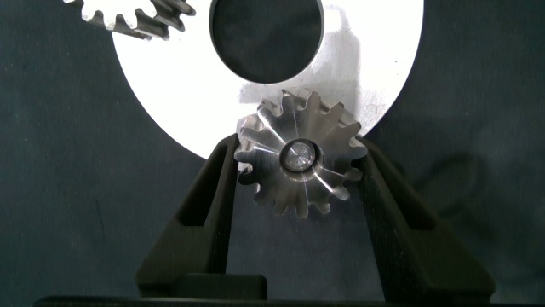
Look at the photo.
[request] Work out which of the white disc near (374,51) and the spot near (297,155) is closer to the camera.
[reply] That's the spot near (297,155).
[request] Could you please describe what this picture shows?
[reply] The picture shows two dark gripper fingers on either side of a silver gear, with a flat metal ring and part of another gear lying on a dark surface.
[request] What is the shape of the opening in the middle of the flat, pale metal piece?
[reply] Circular.
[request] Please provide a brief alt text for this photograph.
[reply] A black gripper holds a toothed metal gear near a flat metal ring on a dark surface.
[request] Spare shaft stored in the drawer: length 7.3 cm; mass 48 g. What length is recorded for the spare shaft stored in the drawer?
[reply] The recorded length of the spare shaft is 7.3 cm.
